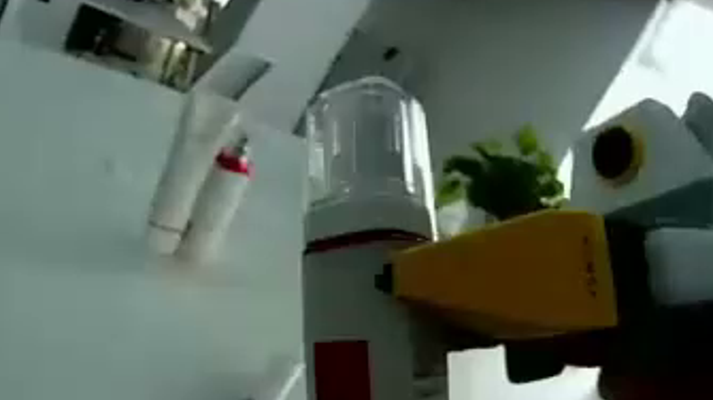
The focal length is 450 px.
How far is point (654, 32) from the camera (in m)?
2.197
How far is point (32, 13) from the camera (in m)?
1.425
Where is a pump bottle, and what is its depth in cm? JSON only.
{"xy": [367, 369], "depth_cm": 8.6}
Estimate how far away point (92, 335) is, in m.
0.298
